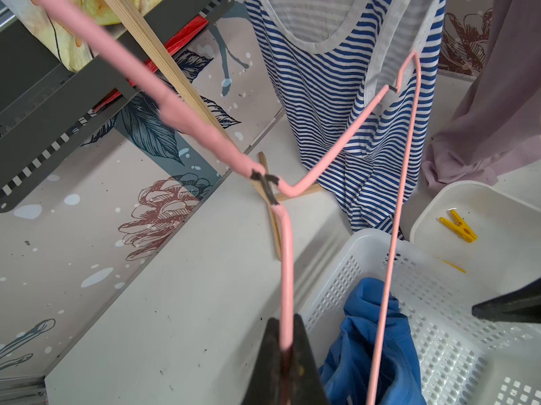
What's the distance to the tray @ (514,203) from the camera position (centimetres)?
Approximately 32.3 centimetres.
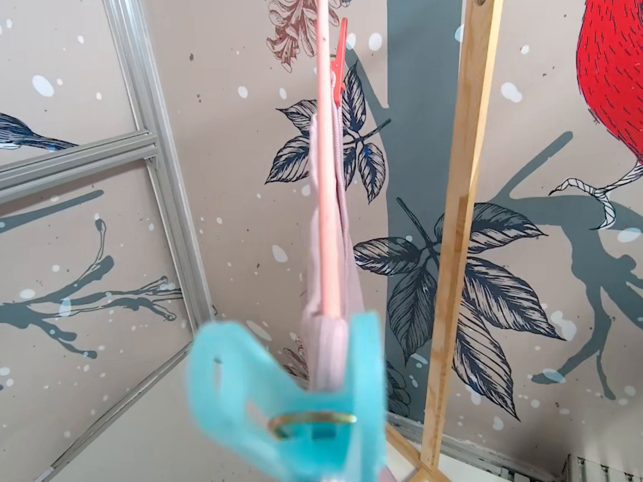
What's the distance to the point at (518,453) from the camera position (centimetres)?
Approximately 59.5 centimetres.
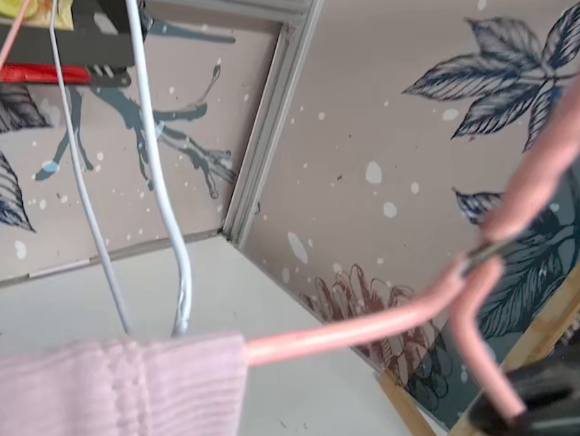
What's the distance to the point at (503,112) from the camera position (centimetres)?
Approximately 70.7 centimetres.
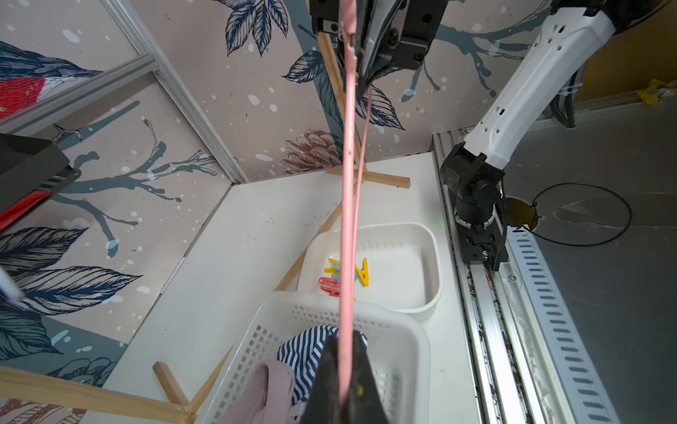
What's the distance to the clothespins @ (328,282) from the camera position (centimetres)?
Approximately 47.4 centimetres.
